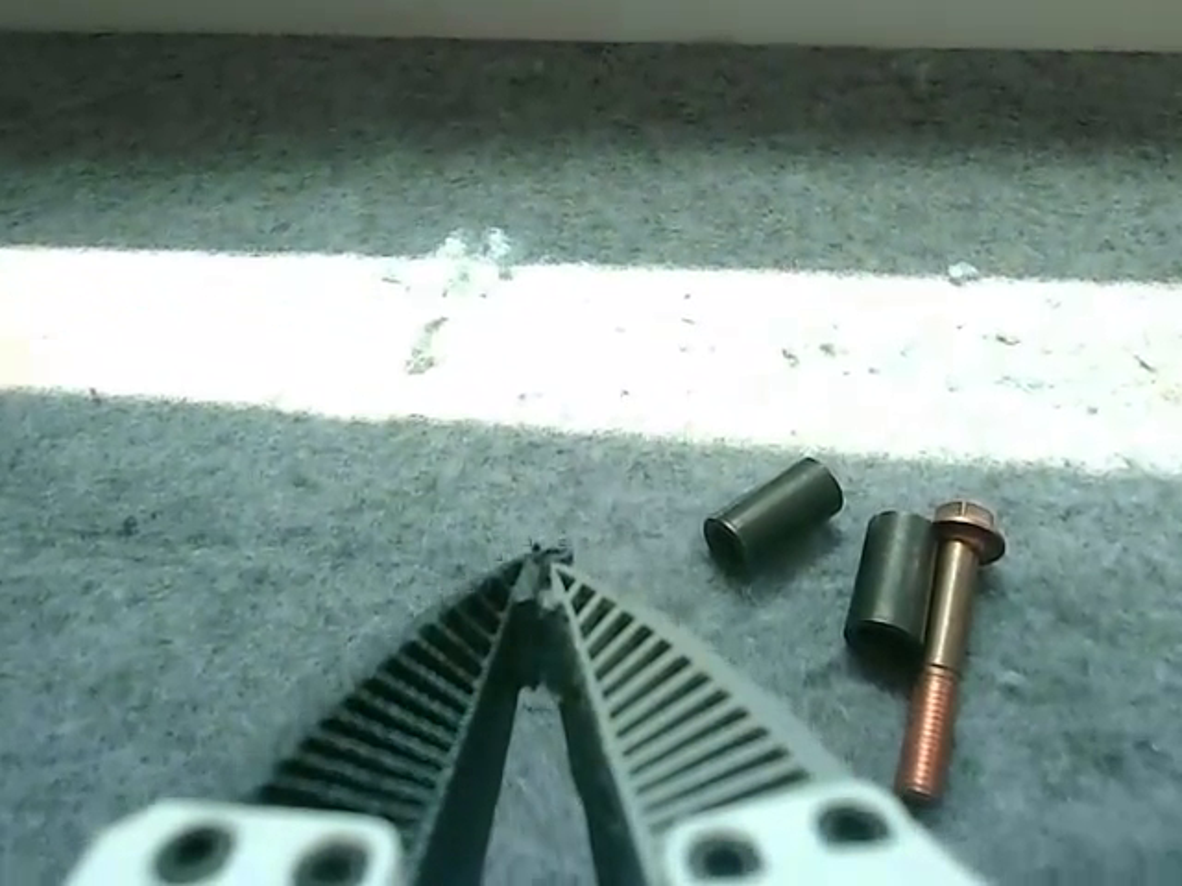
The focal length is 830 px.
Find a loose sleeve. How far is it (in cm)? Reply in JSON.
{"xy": [774, 515], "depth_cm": 21.3}
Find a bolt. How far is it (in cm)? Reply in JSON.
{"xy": [946, 637], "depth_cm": 19.7}
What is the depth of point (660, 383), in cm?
26.4
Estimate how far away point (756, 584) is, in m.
0.22
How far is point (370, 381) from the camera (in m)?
0.27
